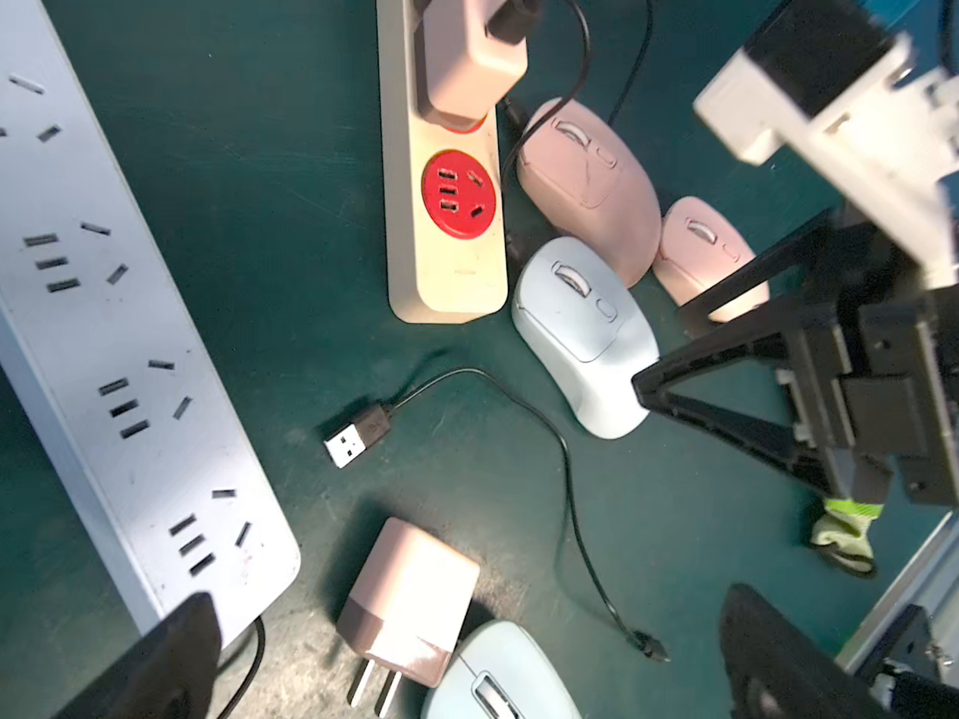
Operator: How far forward, along the gripper's axis, is the white power strip at (26, 255) from the tips of the jaws (cm)? Reply in plain English.
Robot: Around 6.6 cm to go.
Operator: What's the straight-line gap from fingertip to the loose pink charger at (412, 595) (cm)? Reply in plain English.
Robot: 10.6 cm, roughly.
Operator: Relative to the gripper, how far over to the left or right is the white power strip at (26, 255) (cm)? Reply in plain English.
Robot: For the white power strip at (26, 255): 11.9 cm to the left.
